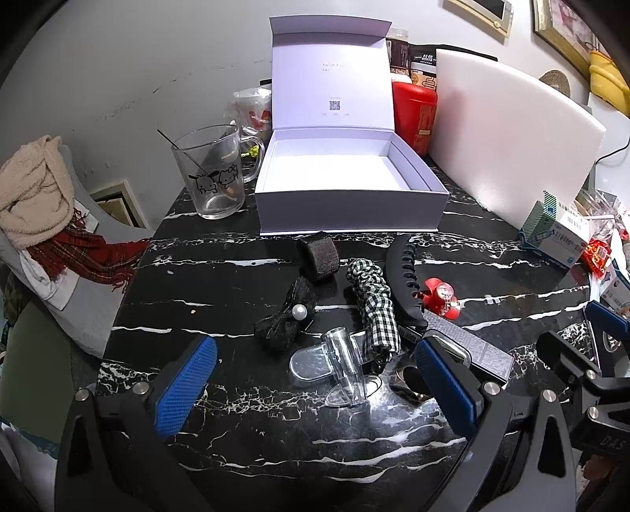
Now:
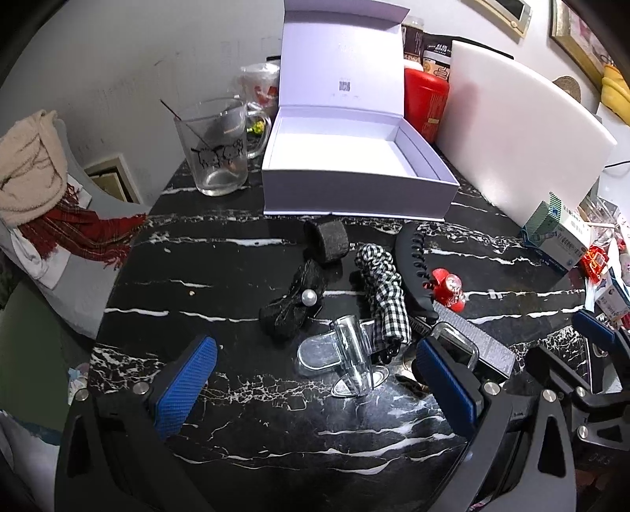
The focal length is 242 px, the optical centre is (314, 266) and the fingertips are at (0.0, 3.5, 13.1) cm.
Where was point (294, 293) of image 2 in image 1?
[286, 309]
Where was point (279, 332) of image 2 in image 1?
[272, 346]
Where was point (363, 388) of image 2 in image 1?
[355, 398]
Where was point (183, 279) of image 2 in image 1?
[185, 298]
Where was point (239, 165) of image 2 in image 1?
[236, 189]
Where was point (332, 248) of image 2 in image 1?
[322, 264]
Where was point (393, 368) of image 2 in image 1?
[386, 377]
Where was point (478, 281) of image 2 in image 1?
[474, 288]
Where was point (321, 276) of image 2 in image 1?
[311, 292]
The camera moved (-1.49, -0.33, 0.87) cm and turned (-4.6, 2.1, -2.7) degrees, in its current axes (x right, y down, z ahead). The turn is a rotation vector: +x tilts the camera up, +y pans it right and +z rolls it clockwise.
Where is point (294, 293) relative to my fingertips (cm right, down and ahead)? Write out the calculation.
In image 1: (286, 309)
Lens distortion: small
Without the rotation = (286, 309) rotated by (4.6, -2.1, 2.7) degrees = (276, 288)
Parallax in x = 276 - 294 = -18 px
Pixels from centre = 276 - 314 = -38 px
Depth = (focal length * move right - pixels from centre * move ahead) / parallax = (242 * (-1.49) - (-38) * 0.87) / (-18) = (-360.58 - (-33.06)) / (-18) = -327.52 / (-18) = 18.2 cm
Right of the camera = (x - centre x) * depth / focal length = (294 - 314) * 18.2 / 242 = -1.5 cm
Down from the camera = (y - centre y) * depth / focal length = (293 - 266) * 18.2 / 242 = 2.0 cm
Offset = (right, down, depth) - fingertips = (-1.5, 2.0, 18.2) - (0.0, 3.5, 13.1) = (-1.5, -1.5, 5.1) cm
Between the fingers? no
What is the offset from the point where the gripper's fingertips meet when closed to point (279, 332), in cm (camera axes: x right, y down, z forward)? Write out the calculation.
In image 1: (272, 346)
Lens distortion: too large to triangulate
Depth by eye ≈ 15.9 cm
Right of the camera ≈ -2.3 cm
Down from the camera ≈ 4.5 cm
Offset = (right, down, depth) - fingertips = (-2.3, 4.5, 15.9) - (0.0, 3.5, 13.1) = (-2.3, 1.0, 2.8) cm
Between the fingers? no
